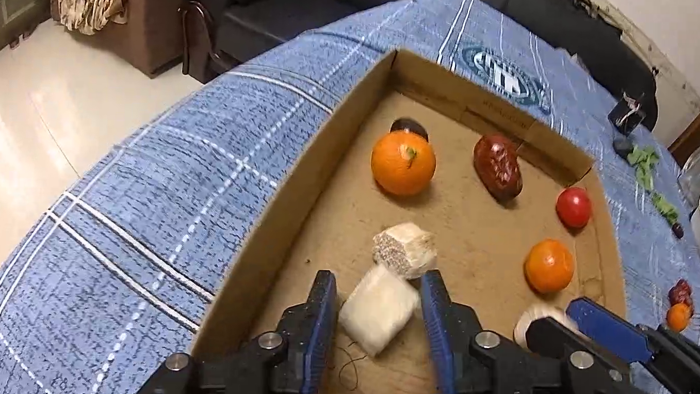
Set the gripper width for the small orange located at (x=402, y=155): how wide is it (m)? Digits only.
0.03
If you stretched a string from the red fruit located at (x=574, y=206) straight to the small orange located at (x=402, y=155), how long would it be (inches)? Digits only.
6
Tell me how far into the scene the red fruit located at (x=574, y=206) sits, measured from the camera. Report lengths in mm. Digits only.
212
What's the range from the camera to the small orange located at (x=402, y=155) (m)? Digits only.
0.16
